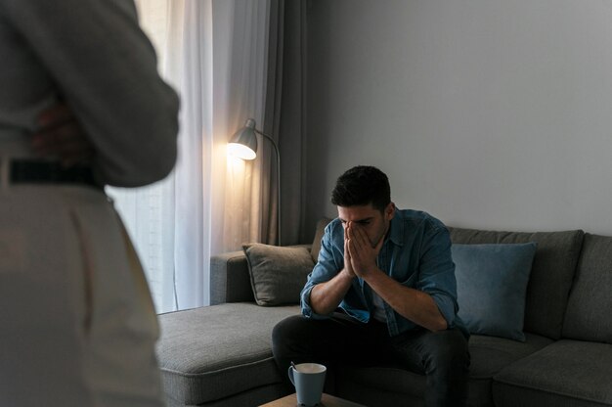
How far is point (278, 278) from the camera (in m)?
2.939
